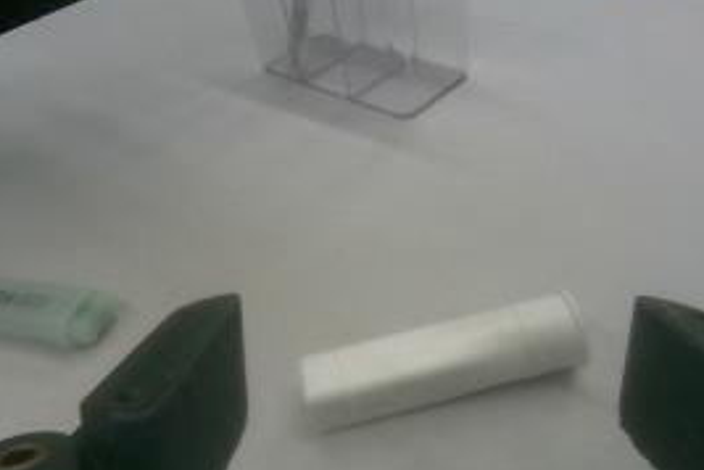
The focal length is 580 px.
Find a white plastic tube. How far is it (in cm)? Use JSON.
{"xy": [373, 378], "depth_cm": 17.6}
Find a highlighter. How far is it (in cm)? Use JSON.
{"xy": [38, 310], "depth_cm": 22.5}
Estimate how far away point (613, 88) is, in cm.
30.9
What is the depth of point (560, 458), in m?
0.173
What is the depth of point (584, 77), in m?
0.319
